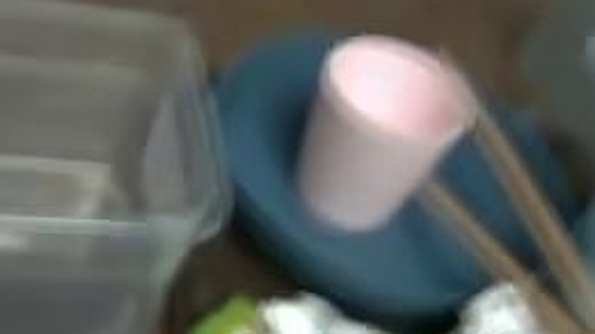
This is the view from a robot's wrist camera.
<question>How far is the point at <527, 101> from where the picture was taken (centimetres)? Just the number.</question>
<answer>58.6</answer>
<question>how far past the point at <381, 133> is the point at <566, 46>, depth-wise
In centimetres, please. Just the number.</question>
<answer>21.7</answer>
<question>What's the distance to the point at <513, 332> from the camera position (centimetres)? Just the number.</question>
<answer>33.6</answer>
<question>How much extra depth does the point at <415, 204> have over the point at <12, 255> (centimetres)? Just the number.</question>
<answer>20.1</answer>
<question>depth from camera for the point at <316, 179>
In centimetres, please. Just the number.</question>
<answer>39.8</answer>
